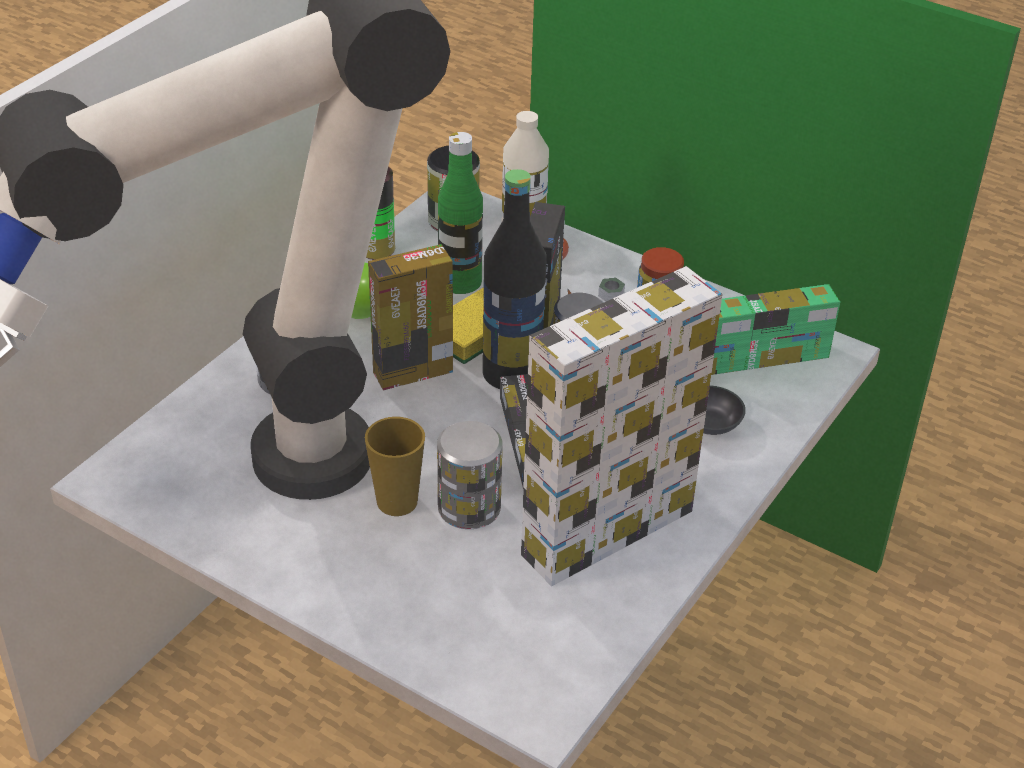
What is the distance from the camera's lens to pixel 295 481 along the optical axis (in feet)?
6.034

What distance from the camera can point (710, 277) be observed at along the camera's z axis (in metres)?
2.539

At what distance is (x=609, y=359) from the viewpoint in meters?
1.594

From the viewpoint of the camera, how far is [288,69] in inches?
61.21

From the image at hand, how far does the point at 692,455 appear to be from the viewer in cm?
179.1

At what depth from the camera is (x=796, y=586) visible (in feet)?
8.749

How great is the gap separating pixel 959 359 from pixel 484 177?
1.130 m

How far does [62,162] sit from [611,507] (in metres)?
0.685

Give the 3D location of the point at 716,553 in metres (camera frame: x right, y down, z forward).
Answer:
(0.234, 0.194, 1.812)

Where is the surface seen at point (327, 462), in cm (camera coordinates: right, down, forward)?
(-21.7, 9.2, 186.0)

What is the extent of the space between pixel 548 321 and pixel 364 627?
514 mm

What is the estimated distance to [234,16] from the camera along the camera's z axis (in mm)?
2089

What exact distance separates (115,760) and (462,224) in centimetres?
98.1

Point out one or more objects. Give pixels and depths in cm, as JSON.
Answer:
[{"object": "box", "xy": [616, 422], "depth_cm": 166.3}, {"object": "can", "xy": [469, 474], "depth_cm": 176.8}]

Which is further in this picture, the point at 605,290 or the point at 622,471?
the point at 605,290

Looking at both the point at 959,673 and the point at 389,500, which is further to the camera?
the point at 959,673

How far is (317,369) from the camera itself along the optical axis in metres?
1.746

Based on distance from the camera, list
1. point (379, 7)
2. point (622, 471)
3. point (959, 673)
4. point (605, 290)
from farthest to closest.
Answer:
1. point (959, 673)
2. point (605, 290)
3. point (622, 471)
4. point (379, 7)
